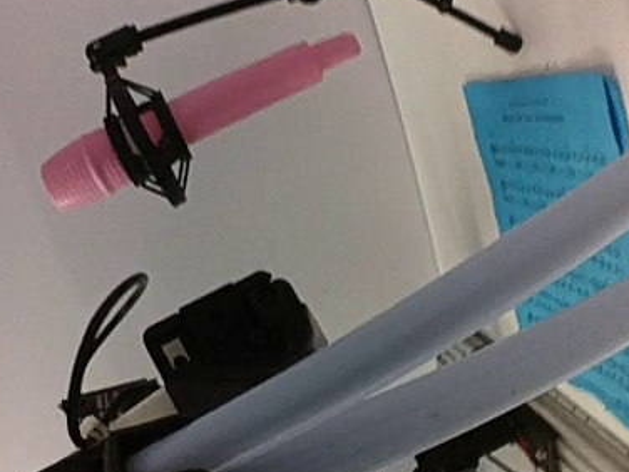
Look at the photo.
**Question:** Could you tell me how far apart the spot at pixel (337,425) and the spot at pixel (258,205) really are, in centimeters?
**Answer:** 59.1 cm.

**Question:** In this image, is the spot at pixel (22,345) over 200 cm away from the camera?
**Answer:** No.

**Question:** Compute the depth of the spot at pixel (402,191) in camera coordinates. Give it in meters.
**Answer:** 0.764 m.

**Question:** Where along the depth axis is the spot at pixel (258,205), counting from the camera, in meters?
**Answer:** 0.722 m.

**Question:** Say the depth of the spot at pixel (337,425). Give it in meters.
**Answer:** 0.143 m.

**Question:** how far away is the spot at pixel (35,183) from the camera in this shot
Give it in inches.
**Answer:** 25.6 in.

